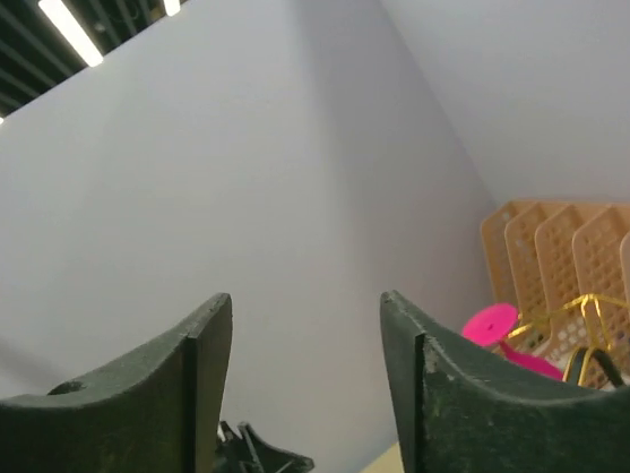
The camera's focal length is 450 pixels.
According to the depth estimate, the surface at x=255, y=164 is 831 millimetres from the camera.
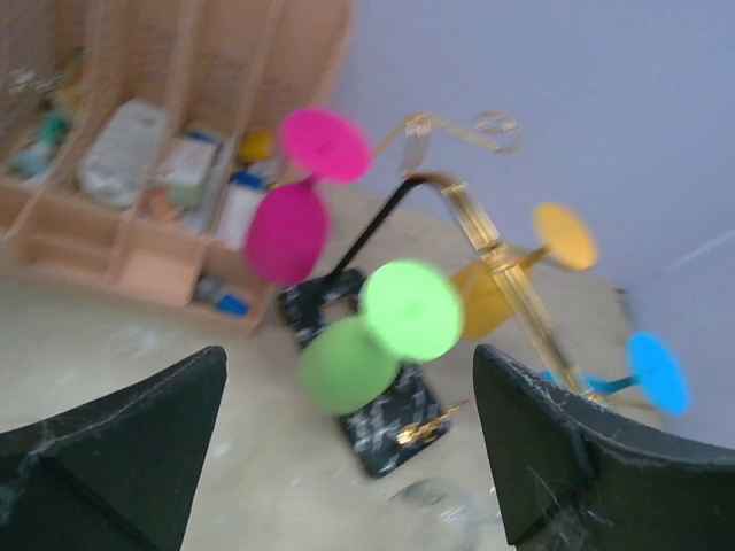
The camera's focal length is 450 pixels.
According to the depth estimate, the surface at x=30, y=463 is 62 millimetres from the camera.
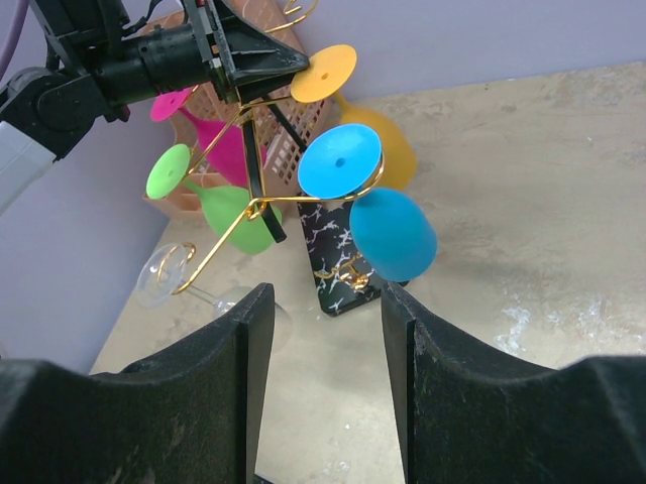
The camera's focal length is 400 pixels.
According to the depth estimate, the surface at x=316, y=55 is 414 millimetres from the camera.
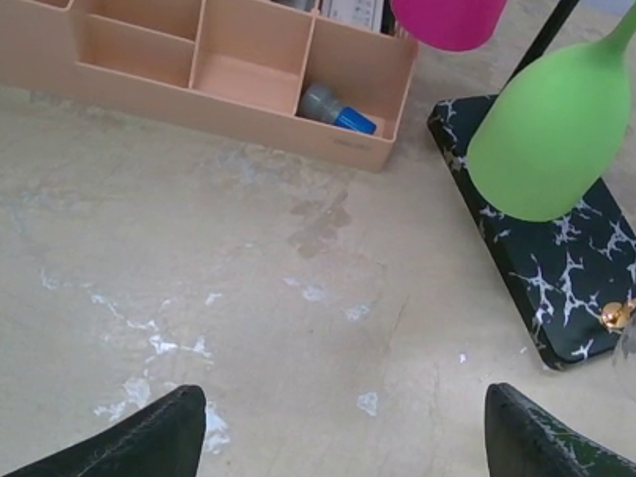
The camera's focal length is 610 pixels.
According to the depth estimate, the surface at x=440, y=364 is 451 millimetres from the camera.
